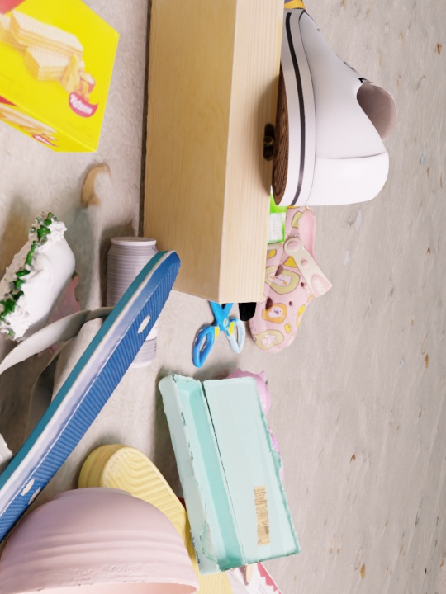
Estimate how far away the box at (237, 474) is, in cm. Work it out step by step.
Opposite edges: (209, 379), (251, 564)
True size across the view ≈ 18.7 cm
Size in the image = sqrt((251 - 209)^2 + (564 - 379)^2) = 190 px
Focal length ≈ 760 px
Depth = focal length * true size / size in the image = 760 * 18.7 / 190 = 74.8 cm
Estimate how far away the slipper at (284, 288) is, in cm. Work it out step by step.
Opposite edges: (311, 209), (274, 352)
True size across the view ≈ 17.7 cm
Size in the image = sqrt((311 - 274)^2 + (352 - 209)^2) = 148 px
Depth = focal length * true size / size in the image = 760 * 17.7 / 148 = 90.9 cm
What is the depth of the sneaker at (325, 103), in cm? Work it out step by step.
Opposite edges: (298, 0), (283, 205)
True size across the view ≈ 16.8 cm
Size in the image = sqrt((298 - 283)^2 + (205 - 0)^2) = 206 px
Depth = focal length * true size / size in the image = 760 * 16.8 / 206 = 62.0 cm
